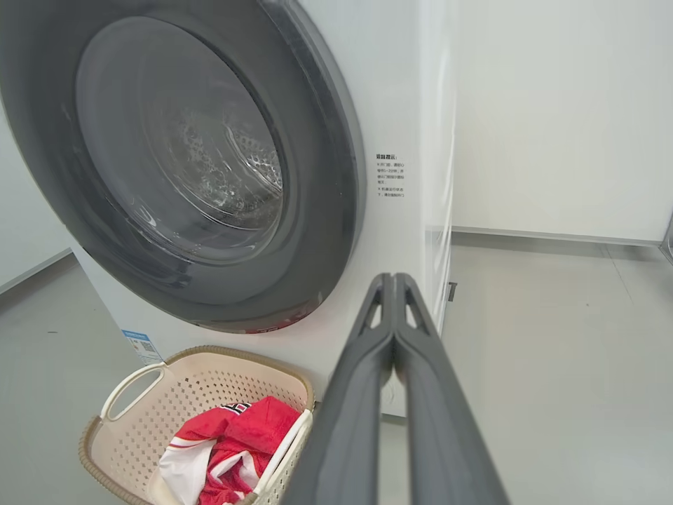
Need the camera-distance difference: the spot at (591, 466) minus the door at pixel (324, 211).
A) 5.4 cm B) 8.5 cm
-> B
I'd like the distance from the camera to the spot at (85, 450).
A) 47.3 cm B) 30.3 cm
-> A
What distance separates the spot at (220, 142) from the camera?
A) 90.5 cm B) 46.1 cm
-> B
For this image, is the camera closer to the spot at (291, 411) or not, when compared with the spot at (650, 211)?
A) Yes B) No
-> A
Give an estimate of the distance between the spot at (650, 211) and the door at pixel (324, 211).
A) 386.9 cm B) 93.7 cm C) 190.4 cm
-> B
